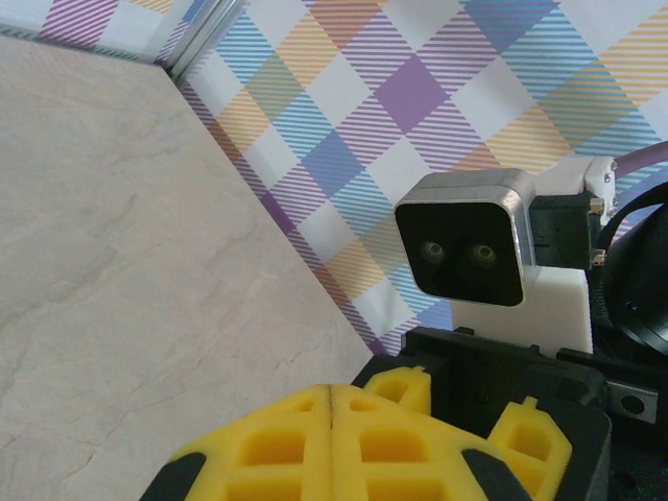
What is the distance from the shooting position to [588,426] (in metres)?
0.108

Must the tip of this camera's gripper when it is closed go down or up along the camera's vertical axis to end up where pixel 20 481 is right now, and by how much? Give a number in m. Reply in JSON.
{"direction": "down", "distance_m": 0.122}

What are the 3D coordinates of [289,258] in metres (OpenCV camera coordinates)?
(-0.064, 0.011, 0.683)

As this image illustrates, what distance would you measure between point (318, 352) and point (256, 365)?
0.129 meters

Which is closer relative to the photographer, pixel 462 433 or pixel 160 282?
pixel 462 433

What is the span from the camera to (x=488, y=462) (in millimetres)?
59

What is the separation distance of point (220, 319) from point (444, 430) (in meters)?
0.455

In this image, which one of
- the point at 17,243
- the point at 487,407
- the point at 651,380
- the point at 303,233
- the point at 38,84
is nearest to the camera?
the point at 651,380

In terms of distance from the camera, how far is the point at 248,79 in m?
0.751

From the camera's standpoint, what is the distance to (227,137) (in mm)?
798

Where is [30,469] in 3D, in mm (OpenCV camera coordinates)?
(-209, 153, 285)

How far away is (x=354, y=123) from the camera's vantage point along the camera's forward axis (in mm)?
699

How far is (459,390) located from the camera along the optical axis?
0.511ft

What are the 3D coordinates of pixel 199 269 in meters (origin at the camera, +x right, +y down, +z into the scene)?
(-0.162, 0.023, 0.517)

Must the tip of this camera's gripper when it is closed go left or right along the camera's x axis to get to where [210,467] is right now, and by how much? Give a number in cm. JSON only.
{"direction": "left", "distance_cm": 1.8}

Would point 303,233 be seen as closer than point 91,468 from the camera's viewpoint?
No

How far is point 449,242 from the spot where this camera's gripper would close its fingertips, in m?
0.072

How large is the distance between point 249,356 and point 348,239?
327mm

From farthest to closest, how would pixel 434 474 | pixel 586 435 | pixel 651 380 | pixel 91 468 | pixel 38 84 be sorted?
pixel 38 84 → pixel 91 468 → pixel 651 380 → pixel 586 435 → pixel 434 474

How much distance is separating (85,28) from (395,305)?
25.89 inches

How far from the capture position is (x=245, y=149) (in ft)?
2.592

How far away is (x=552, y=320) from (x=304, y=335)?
47.5 centimetres

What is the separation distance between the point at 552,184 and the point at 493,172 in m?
0.018

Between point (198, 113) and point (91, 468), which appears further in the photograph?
point (198, 113)

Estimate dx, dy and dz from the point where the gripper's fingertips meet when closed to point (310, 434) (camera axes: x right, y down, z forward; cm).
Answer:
(-0.4, -0.5, -2.5)

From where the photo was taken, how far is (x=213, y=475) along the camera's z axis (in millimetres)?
57

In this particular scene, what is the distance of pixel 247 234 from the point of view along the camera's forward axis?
2.084 ft
